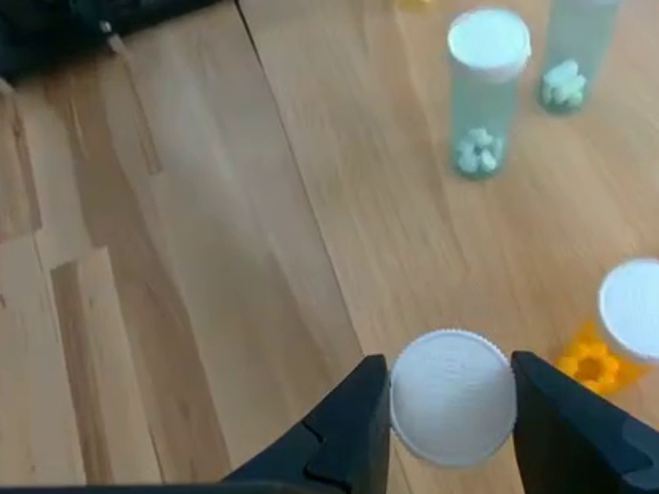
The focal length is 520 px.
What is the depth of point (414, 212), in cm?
21.1
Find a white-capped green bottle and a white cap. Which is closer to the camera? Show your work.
White-capped green bottle: at (490, 37), depth ~ 16.3 cm
White cap: at (450, 380), depth ~ 10.0 cm
Compare the depths: 10.0 < 16.3
Closer to the camera: white cap
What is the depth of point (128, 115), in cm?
43.9
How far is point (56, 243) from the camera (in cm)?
39.1
